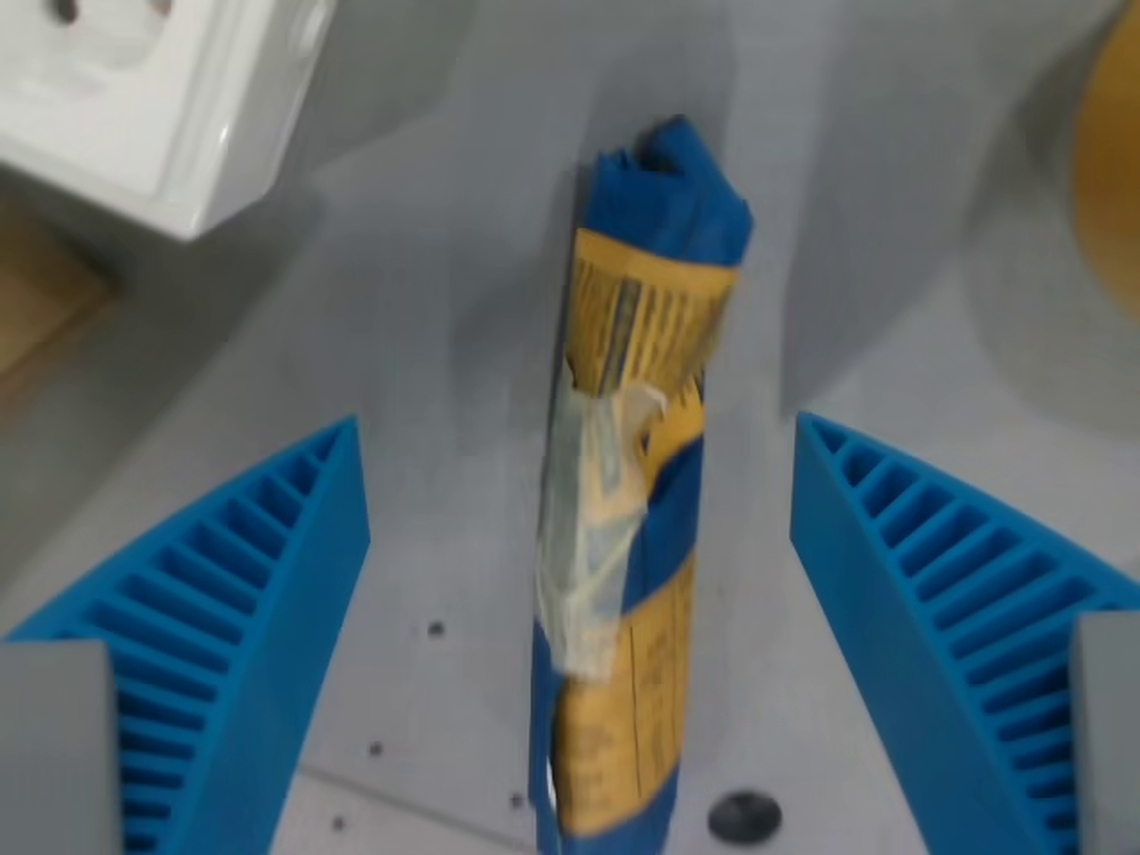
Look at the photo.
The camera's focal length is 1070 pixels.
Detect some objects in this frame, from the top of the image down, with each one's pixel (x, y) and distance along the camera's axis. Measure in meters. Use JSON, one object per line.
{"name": "white power socket", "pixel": [177, 116], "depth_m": 0.147}
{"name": "blue and yellow wrapper", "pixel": [663, 237], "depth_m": 0.169}
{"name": "brown wooden block", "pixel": [48, 296], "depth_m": 0.184}

